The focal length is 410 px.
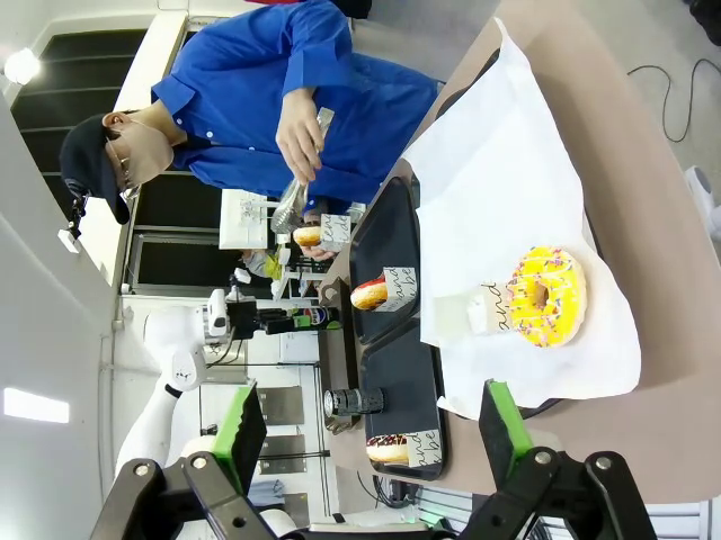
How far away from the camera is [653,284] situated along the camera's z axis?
0.269 meters

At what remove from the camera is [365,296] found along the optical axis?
2.225 ft

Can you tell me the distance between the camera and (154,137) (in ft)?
2.410

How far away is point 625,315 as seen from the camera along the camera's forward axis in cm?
26.1

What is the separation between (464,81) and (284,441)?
7.990ft

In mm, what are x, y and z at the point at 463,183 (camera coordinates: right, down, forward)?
(130, -120, 500)

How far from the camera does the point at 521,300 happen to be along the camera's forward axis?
36.8cm

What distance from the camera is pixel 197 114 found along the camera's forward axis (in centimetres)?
75.8

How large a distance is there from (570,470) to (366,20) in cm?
403.4

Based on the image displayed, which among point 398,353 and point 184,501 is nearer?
point 184,501

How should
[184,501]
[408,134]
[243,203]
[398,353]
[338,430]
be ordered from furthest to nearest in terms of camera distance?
1. [243,203]
2. [338,430]
3. [408,134]
4. [398,353]
5. [184,501]

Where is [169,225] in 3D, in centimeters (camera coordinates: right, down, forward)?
(-172.4, -47.3, 337.6)

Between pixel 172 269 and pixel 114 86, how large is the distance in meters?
1.971

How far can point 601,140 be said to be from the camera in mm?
317

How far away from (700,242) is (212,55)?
825 millimetres

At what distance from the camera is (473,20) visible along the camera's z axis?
5.756 ft

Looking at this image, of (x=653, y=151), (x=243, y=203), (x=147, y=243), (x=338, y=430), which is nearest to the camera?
(x=653, y=151)

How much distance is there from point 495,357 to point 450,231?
17.7cm

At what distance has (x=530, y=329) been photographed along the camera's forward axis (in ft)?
1.154

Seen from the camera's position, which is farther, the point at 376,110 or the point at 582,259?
the point at 376,110

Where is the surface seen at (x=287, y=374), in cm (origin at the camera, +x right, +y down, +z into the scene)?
(-47.6, 62.3, 257.1)

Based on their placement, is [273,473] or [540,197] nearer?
[540,197]

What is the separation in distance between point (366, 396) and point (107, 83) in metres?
4.052
